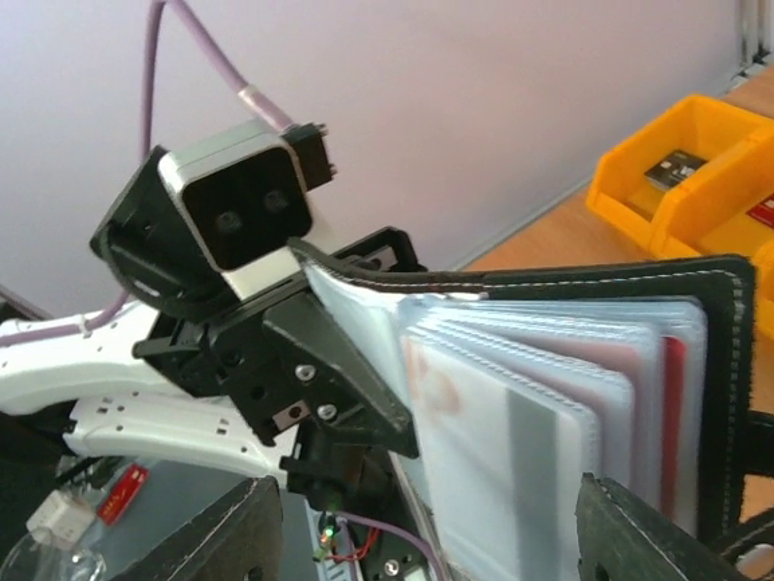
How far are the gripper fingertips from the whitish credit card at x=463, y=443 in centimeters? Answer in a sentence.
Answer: The distance separating the whitish credit card at x=463, y=443 from the fingertips is 4.3 cm.
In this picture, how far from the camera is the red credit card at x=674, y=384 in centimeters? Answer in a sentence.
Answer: Seen from the camera, the red credit card at x=674, y=384 lies at a depth of 11.4 cm.
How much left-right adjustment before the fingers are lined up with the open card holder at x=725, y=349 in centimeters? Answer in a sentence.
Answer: The off-center distance of the open card holder at x=725, y=349 from the gripper centerline is 6.6 cm to the right.
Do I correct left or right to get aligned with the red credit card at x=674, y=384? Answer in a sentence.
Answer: The lateral correction needed for the red credit card at x=674, y=384 is to the right.
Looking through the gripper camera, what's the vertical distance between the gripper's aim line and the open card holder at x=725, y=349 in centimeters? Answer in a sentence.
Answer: Relative to where the jaws point in the wrist view, the open card holder at x=725, y=349 is 1.5 cm up.
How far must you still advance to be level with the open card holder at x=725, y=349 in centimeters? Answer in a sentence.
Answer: The approach depth from the fingertips to the open card holder at x=725, y=349 is about 3.1 cm.
